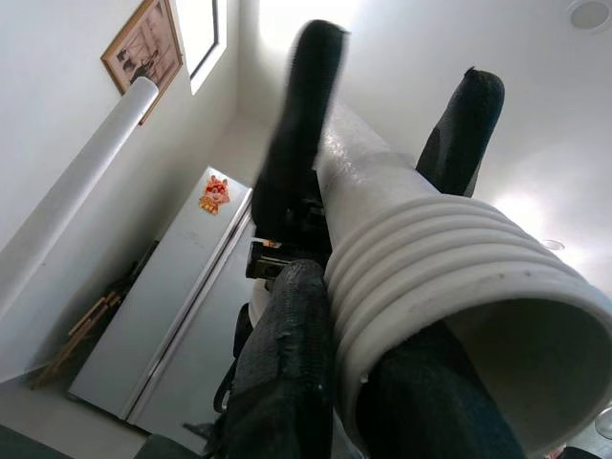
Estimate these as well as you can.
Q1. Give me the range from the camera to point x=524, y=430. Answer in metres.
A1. 0.073

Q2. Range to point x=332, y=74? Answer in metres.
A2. 0.114

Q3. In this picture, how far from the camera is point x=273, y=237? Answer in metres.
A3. 0.132

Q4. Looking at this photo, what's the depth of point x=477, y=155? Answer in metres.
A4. 0.134

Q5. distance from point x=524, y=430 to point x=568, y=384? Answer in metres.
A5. 0.013

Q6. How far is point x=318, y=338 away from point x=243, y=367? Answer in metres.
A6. 0.013

